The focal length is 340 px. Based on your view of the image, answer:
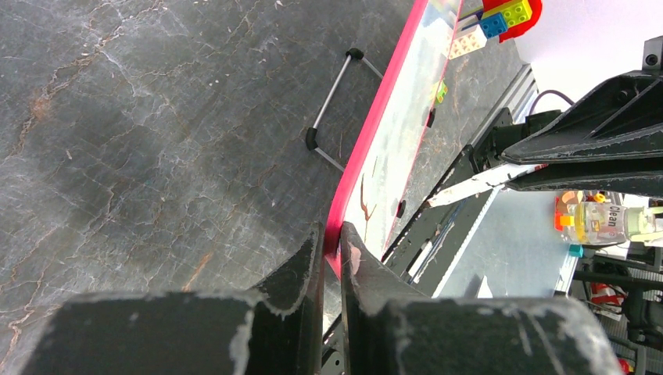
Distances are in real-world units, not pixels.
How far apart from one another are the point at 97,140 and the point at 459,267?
1.753 ft

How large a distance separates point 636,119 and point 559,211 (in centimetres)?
86.0

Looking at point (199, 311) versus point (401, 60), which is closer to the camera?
point (199, 311)

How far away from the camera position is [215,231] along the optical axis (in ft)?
1.033

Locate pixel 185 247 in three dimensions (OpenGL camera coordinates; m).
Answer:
(-0.133, -0.052, -0.297)

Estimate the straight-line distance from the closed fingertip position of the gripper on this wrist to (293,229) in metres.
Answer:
0.227

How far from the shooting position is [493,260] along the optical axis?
0.657 m

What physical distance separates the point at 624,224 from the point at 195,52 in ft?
3.403

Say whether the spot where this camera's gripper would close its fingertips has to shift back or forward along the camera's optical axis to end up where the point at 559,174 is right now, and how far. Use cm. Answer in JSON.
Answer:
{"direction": "forward", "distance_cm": 2.3}

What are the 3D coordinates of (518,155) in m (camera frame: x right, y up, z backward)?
(0.095, 0.017, -0.175)

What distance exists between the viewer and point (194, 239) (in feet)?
0.993

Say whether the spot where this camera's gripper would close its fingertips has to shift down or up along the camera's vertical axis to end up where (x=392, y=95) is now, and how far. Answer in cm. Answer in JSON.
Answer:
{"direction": "up", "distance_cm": 6.2}

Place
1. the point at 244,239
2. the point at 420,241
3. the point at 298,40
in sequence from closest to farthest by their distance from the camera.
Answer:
the point at 244,239
the point at 298,40
the point at 420,241

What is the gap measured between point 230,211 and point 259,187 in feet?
0.128

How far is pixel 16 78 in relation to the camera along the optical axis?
0.760ft

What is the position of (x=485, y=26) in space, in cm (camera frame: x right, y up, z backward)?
(23.7, 25.8, -53.6)

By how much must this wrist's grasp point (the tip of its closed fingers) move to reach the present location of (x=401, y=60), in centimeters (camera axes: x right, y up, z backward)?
(3.3, 8.0, -1.4)

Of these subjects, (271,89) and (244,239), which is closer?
(244,239)

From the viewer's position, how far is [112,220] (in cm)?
26.3

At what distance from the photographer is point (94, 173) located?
25.7cm

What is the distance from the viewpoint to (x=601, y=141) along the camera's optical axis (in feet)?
0.524

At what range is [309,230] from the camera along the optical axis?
383mm

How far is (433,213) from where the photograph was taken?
0.536 metres

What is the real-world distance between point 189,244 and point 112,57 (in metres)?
0.166

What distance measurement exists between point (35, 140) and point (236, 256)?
0.584 feet

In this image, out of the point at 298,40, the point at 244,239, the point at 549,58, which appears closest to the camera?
the point at 244,239

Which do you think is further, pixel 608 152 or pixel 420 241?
pixel 420 241
